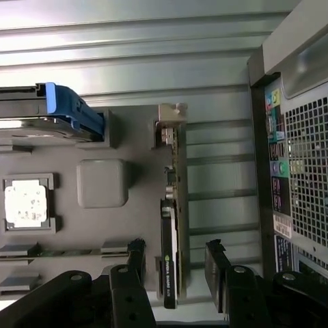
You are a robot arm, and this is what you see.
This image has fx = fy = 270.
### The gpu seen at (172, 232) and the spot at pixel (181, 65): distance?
7.3 in

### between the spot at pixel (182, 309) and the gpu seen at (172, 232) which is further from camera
The spot at pixel (182, 309)

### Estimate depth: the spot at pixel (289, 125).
9.6 in

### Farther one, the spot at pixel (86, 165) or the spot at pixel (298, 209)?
The spot at pixel (298, 209)

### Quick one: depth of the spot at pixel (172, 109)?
7.1 in

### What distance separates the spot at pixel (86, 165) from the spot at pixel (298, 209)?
7.4 in

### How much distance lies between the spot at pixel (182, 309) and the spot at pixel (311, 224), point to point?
7.0 in

